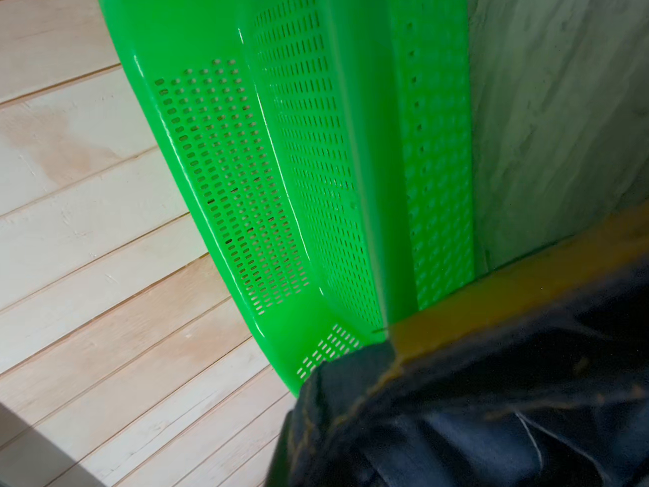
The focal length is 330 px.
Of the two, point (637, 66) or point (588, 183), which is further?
point (588, 183)

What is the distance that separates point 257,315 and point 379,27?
0.341m

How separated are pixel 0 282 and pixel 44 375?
0.101m

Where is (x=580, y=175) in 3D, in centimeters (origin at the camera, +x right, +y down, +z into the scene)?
(10.3, -2.6, 14.1)

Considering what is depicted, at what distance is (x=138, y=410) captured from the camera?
38.3 cm

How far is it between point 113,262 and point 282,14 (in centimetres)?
25.6

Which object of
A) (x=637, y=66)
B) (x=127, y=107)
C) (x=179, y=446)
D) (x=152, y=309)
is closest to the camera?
(x=637, y=66)

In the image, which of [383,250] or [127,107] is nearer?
[383,250]

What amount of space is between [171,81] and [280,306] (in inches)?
9.45

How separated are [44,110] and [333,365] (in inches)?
11.63

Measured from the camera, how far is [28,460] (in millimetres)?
325

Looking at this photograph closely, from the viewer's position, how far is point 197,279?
370 mm

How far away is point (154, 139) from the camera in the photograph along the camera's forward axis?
295 mm

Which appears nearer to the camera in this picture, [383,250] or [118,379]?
[383,250]

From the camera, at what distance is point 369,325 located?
35.5 centimetres

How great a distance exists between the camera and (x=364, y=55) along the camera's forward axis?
72mm

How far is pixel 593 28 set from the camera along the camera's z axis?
11.6 cm

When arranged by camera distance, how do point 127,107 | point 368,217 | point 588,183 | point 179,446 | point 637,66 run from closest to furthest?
point 368,217
point 637,66
point 588,183
point 127,107
point 179,446

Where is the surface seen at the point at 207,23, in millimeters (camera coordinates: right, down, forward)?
(-88, -154, 242)

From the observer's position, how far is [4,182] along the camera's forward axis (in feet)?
0.795

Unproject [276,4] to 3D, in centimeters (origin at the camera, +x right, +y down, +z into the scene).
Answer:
(-3.3, -15.0, 21.8)

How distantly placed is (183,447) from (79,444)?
0.131 meters

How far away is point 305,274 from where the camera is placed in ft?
1.272
